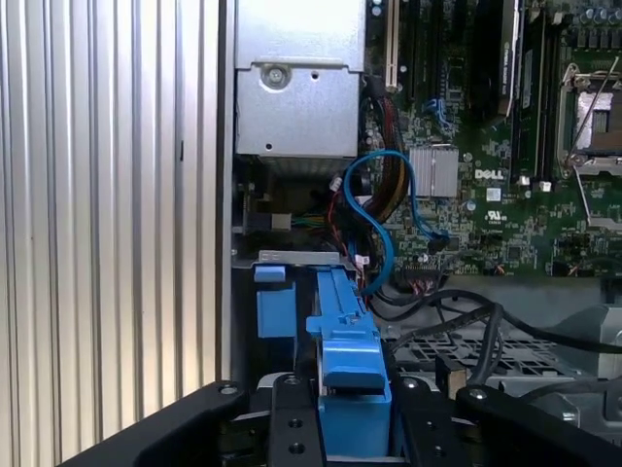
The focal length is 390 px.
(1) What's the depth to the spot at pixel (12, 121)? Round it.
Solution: 0.35 meters
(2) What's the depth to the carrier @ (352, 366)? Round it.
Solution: 0.11 meters
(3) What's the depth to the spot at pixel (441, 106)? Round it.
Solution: 0.33 meters
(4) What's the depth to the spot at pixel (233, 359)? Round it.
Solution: 0.25 meters
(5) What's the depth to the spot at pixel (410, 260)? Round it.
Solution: 0.35 meters
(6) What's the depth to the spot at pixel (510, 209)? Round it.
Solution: 0.35 meters
